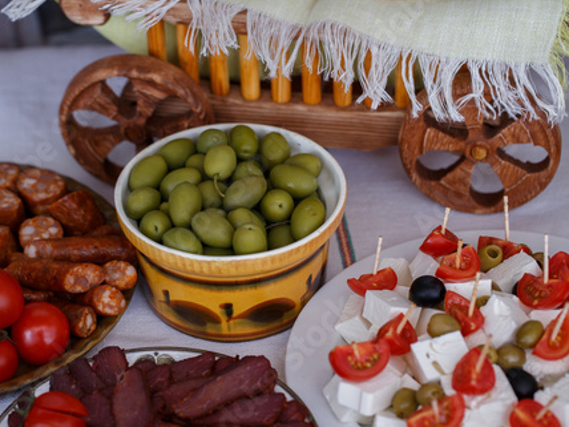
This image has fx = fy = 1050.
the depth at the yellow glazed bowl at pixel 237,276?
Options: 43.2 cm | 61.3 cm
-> 61.3 cm
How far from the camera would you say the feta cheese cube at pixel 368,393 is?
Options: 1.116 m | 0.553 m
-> 0.553 m
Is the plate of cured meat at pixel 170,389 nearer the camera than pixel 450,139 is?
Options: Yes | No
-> Yes
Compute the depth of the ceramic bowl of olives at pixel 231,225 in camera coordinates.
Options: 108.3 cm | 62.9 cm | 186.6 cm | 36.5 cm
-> 62.9 cm
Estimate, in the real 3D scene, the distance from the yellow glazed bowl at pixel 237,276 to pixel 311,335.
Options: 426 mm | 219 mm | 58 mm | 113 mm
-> 58 mm
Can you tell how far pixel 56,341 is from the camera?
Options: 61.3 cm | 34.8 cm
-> 61.3 cm
